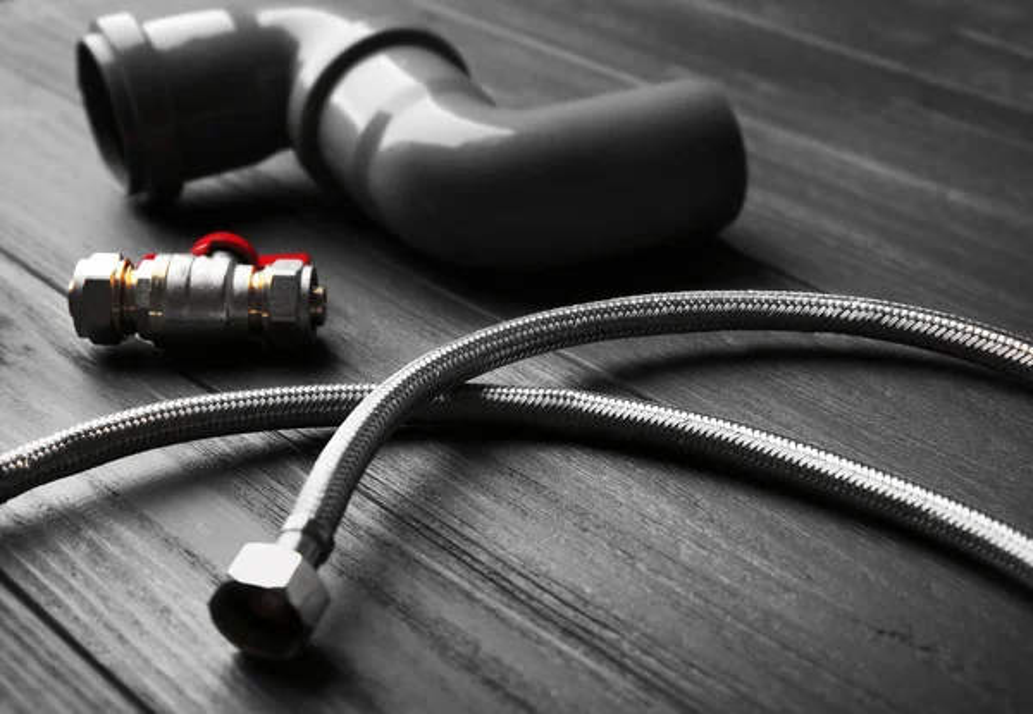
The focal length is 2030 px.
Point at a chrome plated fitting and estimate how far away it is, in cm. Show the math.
Location: (200, 296)
Edge pixels: (69, 296), (324, 293)
Apparent size = sqrt((324 - 69)^2 + (296 - 293)^2) = 255 px
Actual size ≈ 6.4 cm
Distance = focal length * actual size / apparent size = 2030 * 6.4 / 255 = 50.9 cm
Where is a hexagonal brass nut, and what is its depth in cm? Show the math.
Location: (269, 601)
Edge pixels: (250, 654), (288, 547)
Apparent size = sqrt((288 - 250)^2 + (654 - 547)^2) = 114 px
Actual size ≈ 2.4 cm
Distance = focal length * actual size / apparent size = 2030 * 2.4 / 114 = 42.7 cm
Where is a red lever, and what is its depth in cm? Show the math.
Location: (243, 250)
Edge pixels: (195, 243), (310, 262)
Apparent size = sqrt((310 - 195)^2 + (262 - 243)^2) = 117 px
Actual size ≈ 3.1 cm
Distance = focal length * actual size / apparent size = 2030 * 3.1 / 117 = 53.8 cm
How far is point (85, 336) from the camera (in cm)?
51.9
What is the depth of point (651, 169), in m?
0.552
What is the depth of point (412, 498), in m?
0.474
